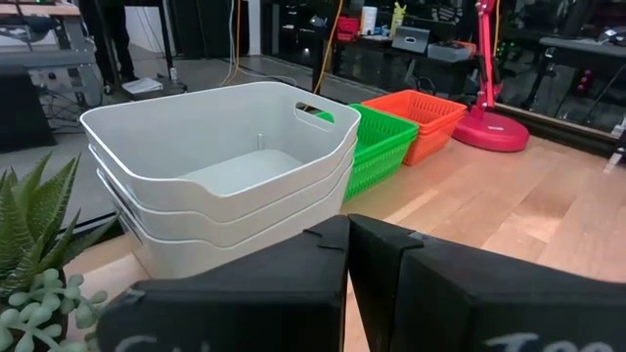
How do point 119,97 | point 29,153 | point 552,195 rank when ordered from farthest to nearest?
point 119,97 > point 29,153 > point 552,195

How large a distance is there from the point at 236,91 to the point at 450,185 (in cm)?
31.0

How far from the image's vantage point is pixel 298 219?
0.272m

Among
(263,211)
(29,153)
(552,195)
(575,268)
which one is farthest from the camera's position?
(29,153)

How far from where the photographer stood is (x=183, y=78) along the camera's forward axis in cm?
345.4

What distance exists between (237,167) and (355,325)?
216mm

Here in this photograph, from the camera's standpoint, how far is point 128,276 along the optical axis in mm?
277

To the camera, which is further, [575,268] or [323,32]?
[323,32]

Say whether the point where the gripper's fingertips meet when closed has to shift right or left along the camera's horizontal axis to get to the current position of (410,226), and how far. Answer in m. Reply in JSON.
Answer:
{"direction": "right", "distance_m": 0.096}

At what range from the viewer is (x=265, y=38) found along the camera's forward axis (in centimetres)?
406.7

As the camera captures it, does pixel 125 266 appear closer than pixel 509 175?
Yes

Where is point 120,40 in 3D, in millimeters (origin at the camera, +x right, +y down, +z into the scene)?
(-1611, -1139, 2589)

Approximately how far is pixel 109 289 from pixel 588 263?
0.463 m

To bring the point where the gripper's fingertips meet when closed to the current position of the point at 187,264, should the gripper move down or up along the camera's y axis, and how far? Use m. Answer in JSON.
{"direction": "down", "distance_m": 0.042}

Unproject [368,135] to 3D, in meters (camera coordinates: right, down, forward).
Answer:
(0.078, -0.064, 0.474)

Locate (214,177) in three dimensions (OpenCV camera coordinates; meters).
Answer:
(-0.111, -0.001, 0.347)

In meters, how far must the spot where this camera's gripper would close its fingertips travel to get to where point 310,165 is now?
0.144

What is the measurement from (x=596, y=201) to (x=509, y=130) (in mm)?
187

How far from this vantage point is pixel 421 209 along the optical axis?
387 millimetres

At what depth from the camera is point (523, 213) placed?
396mm

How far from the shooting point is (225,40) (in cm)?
405.2

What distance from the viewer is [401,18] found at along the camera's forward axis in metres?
2.337

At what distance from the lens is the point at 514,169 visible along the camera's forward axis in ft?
1.640

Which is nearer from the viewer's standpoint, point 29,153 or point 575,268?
point 575,268

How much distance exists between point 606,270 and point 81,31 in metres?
2.902

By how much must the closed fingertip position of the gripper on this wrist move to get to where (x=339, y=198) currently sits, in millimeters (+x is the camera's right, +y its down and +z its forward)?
(13, 0, 197)

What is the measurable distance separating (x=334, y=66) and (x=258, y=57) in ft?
3.853
